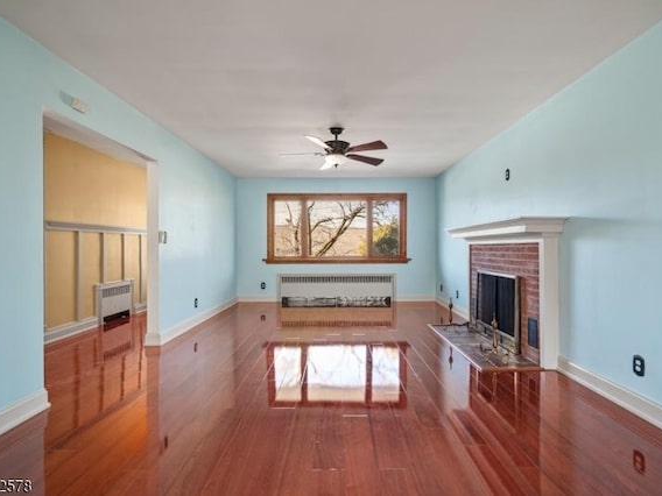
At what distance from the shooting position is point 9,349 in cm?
263

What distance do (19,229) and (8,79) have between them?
3.04 ft

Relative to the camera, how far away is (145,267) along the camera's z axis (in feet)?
23.7

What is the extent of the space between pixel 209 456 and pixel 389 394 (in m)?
1.41

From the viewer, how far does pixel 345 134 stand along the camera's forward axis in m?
5.00

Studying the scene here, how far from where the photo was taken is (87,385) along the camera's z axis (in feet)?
11.3

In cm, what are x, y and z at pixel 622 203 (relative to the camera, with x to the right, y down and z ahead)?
(202, -31, 285)

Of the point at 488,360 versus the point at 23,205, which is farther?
the point at 488,360

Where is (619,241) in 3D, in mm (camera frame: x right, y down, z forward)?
(2017, -45, 2881)

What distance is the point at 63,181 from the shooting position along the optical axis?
17.3 ft

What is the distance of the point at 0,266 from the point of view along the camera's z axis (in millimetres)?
2567

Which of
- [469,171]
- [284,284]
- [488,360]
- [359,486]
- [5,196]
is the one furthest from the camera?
[284,284]

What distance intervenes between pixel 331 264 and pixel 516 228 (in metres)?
4.84

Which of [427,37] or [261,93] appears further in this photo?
[261,93]

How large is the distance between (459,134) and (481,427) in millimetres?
3586

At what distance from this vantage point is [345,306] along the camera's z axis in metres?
7.82

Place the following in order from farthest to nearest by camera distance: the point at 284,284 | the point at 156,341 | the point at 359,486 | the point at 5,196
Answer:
the point at 284,284 → the point at 156,341 → the point at 5,196 → the point at 359,486

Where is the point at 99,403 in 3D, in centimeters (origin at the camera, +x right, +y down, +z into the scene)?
(-165, 111, 304)

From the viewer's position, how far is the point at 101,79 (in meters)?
3.45

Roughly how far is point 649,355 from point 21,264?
404 centimetres

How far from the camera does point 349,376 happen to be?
354 cm

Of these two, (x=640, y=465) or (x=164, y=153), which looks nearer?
(x=640, y=465)

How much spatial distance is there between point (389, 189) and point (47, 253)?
5.65 metres
